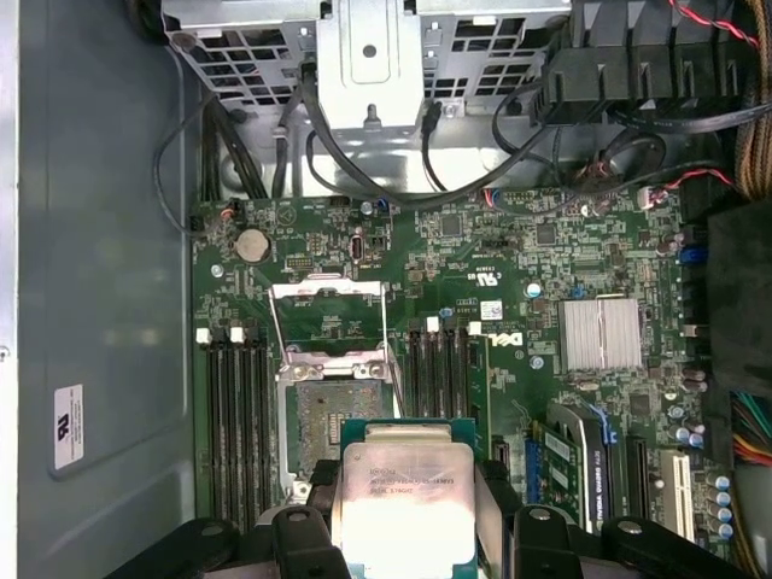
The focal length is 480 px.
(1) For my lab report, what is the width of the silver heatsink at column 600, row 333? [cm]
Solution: approx. 4.7 cm
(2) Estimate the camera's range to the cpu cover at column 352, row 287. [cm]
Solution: approx. 24.6 cm
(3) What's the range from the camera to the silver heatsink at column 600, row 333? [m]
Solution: approx. 0.281 m
